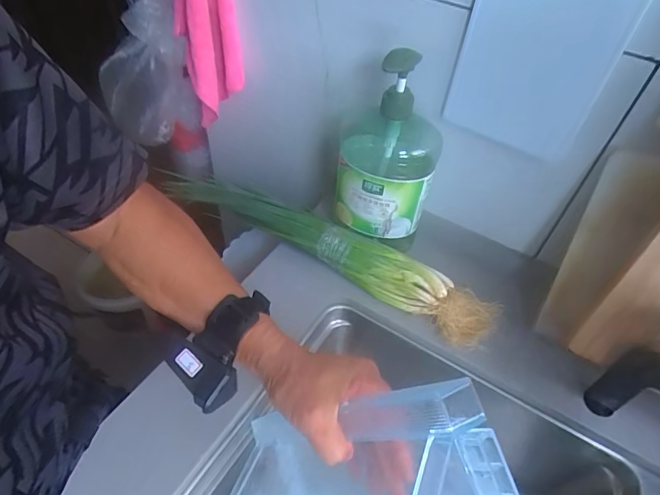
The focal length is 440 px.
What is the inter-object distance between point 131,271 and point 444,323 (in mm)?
359

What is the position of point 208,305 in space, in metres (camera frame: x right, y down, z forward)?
(-0.111, 0.053, 0.402)

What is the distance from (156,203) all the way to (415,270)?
314 mm

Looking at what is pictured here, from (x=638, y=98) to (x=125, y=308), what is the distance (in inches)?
57.25

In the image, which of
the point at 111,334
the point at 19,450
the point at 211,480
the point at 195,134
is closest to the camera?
the point at 19,450

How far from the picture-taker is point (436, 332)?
0.55 metres

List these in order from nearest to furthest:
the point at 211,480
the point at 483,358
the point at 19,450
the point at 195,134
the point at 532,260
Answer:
1. the point at 19,450
2. the point at 211,480
3. the point at 483,358
4. the point at 532,260
5. the point at 195,134

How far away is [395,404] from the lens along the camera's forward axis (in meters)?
0.30

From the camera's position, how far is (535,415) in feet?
1.70

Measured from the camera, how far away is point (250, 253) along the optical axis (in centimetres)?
74.9

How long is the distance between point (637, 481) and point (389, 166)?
43.6 centimetres

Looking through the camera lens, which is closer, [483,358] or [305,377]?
[305,377]

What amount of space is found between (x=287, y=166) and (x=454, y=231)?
0.34 m

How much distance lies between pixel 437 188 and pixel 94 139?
0.49 meters

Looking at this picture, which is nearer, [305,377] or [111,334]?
[305,377]

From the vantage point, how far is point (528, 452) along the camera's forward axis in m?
0.55

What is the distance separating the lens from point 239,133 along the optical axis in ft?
2.85

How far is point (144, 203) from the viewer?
1.329ft

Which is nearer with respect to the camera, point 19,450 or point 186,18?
point 19,450

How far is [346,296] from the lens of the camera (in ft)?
1.92

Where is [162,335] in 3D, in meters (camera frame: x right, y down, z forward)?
(-0.553, 0.291, 1.451)

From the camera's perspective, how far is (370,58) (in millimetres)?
591

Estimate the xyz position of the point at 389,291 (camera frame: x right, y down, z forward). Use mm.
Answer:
(76, 57, 567)
